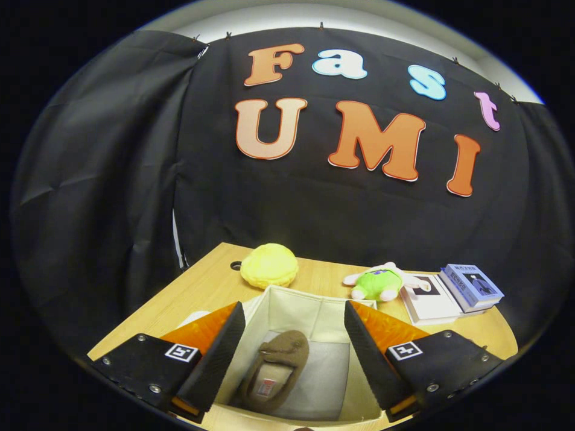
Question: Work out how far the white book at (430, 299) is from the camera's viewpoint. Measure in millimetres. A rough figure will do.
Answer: 426

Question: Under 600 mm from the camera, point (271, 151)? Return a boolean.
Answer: false

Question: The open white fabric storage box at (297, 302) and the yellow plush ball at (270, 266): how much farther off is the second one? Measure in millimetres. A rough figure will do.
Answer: 199

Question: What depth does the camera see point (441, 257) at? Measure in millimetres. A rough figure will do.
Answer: 685

